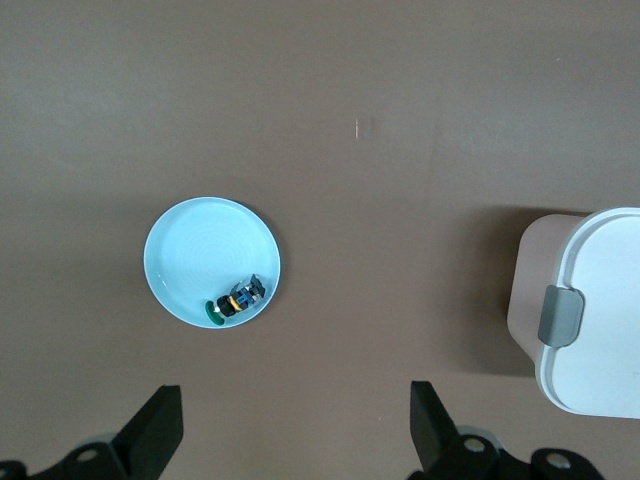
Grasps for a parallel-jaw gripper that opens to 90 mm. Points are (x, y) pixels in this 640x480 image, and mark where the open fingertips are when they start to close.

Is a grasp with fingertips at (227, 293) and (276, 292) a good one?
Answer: No

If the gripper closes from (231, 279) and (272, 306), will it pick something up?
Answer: Yes

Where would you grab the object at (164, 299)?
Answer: [[230, 280], [265, 314]]

